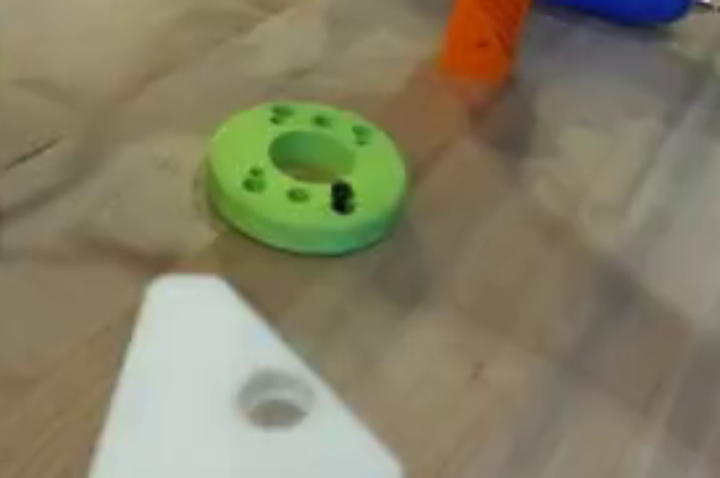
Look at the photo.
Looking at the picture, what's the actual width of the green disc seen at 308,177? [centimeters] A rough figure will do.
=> The green disc seen at 308,177: about 9 cm.
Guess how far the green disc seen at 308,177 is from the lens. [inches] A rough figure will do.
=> Depth: 17 in.
